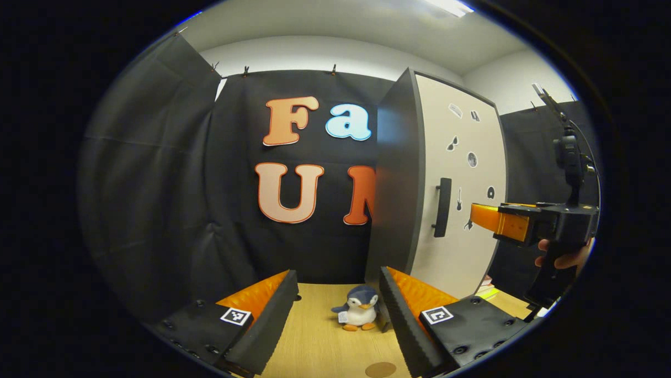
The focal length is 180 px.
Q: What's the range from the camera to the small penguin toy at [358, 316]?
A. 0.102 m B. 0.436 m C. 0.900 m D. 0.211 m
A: B.
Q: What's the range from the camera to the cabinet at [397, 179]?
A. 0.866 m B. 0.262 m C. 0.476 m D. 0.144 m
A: C.
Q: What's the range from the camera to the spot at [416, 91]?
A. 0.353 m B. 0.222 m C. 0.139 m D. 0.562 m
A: A.
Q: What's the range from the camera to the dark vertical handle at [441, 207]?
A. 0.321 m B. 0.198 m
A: A.
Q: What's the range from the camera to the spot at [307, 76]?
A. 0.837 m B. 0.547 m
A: A.
